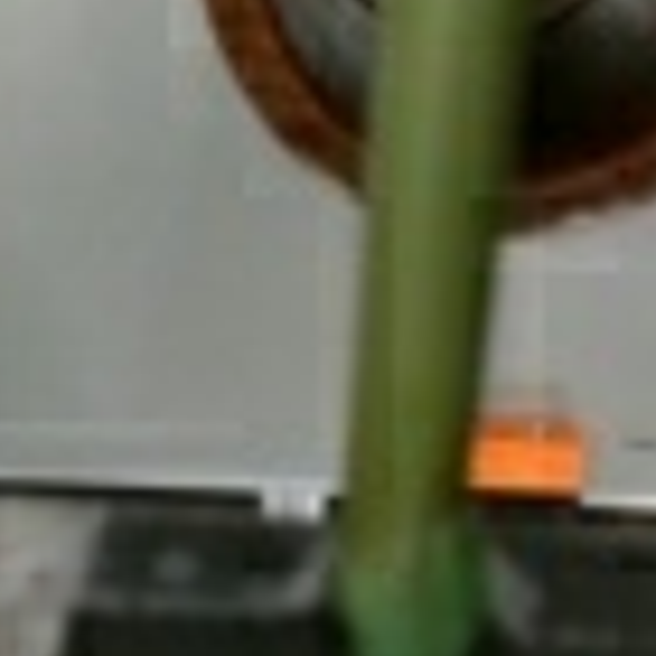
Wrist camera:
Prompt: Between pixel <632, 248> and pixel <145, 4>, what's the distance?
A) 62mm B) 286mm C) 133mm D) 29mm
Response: C

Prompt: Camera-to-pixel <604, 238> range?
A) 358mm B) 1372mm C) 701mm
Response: A

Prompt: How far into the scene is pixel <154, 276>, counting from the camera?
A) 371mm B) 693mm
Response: A

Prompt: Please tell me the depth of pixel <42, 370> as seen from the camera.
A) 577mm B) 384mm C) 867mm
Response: B

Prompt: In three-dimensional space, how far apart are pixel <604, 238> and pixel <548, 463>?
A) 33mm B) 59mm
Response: B

